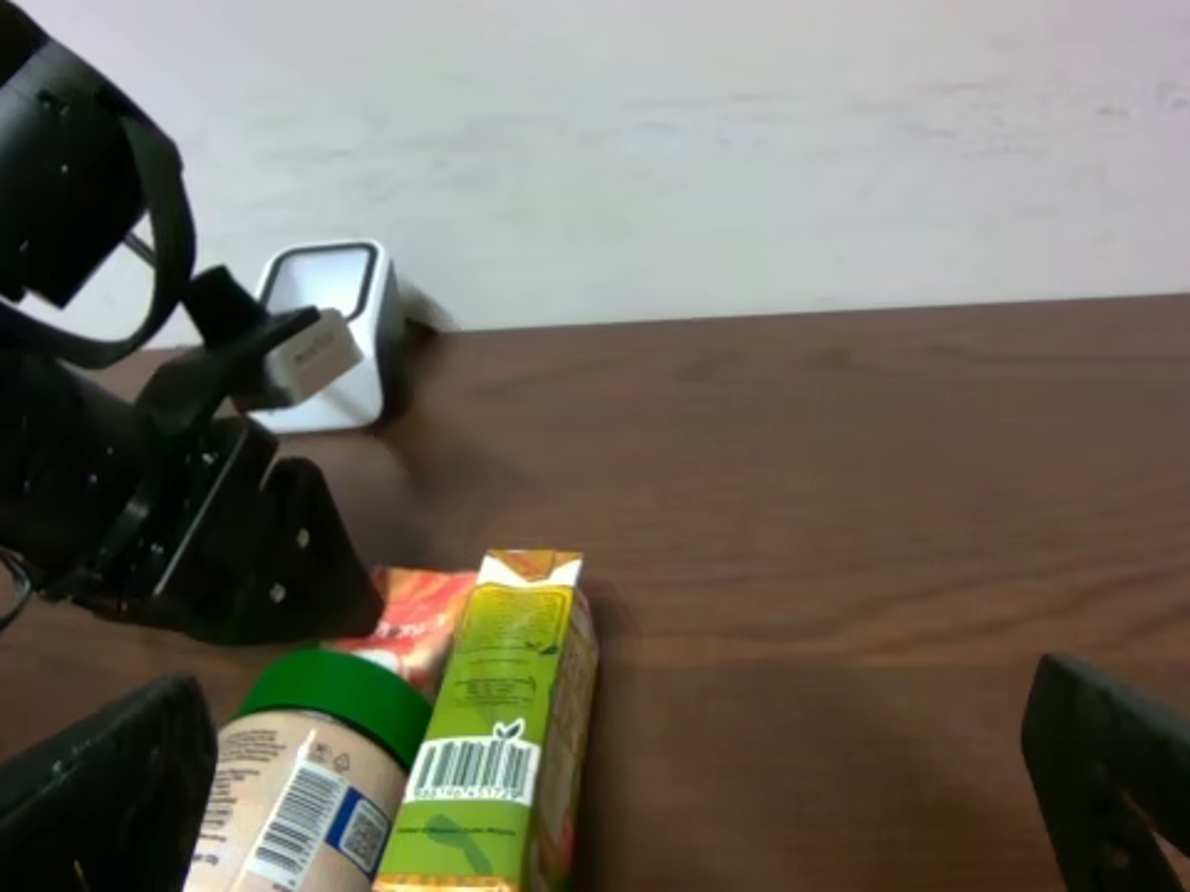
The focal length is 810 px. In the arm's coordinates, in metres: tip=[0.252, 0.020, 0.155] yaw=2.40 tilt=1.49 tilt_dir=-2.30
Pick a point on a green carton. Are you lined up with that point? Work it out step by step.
Green carton: at (482, 761)
Spot straight below the gripper: below the image
Error right in the image ≈ -0.045 m
Error up in the image ≈ 0.082 m
Image right, in the arm's axes = (cos(yaw), sin(yaw)) = (cos(2.40), sin(2.40)) = (-0.737, 0.675)
Image up, in the arm's axes = (-sin(yaw), cos(yaw)) = (-0.675, -0.737)
Move = error right × image right + error up × image up = -0.045 × (-0.737, 0.675) + 0.082 × (-0.675, -0.737) = (-0.022, -0.091) m
New position = tip + move = (0.252, 0.020) + (-0.022, -0.091) = (0.230, -0.071) m
Distance to move = √((-0.022)² + (-0.091)²) = 0.094 m
Lined up (within 0.02 m)? 0.094 ≥ 0.02, so no
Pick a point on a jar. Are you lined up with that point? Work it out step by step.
Jar: at (291, 806)
Spot straight below the gripper: below the image
Error right in the image ≈ -0.092 m
Error up in the image ≈ 0.066 m
Image right, in the arm's axes = (cos(yaw), sin(yaw)) = (cos(2.40), sin(2.40)) = (-0.737, 0.675)
Image up, in the arm's axes = (-sin(yaw), cos(yaw)) = (-0.675, -0.737)
Move = error right × image right + error up × image up = -0.092 × (-0.737, 0.675) + 0.066 × (-0.675, -0.737) = (0.023, -0.111) m
New position = tip + move = (0.252, 0.020) + (0.023, -0.111) = (0.275, -0.091) m
Distance to move = √(0.023² + (-0.111)²) = 0.113 m
Lined up (within 0.02 m)? 0.113 ≥ 0.02, so no
